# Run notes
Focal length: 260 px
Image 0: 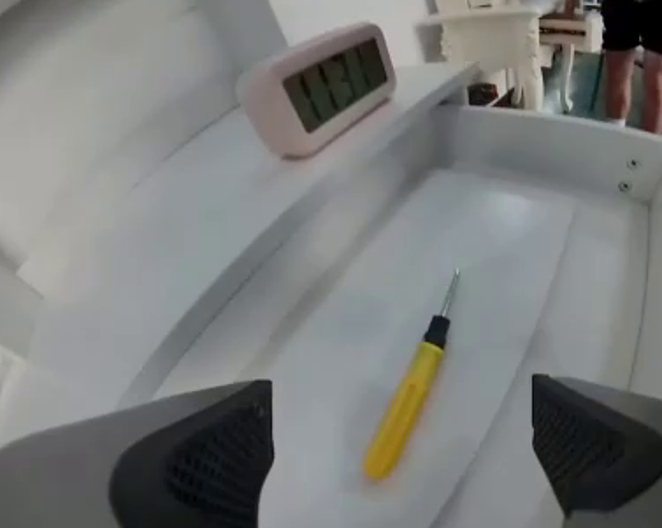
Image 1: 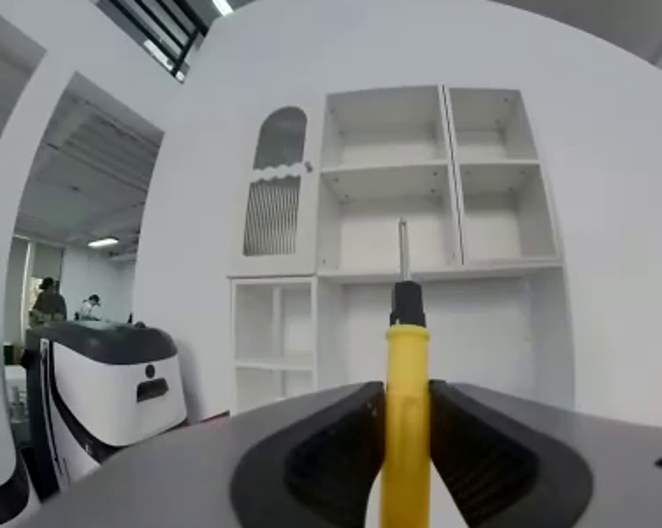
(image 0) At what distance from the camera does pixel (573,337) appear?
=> Approximately 0.137 metres
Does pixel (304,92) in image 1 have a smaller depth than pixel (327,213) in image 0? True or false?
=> False
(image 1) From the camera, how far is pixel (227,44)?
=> Approximately 1.658 metres
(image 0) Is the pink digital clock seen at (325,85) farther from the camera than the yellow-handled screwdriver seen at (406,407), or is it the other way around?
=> The pink digital clock
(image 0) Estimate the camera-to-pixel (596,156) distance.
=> Approximately 0.172 metres
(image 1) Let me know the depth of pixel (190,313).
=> Approximately 1.277 metres
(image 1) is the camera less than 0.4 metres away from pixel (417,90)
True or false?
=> False
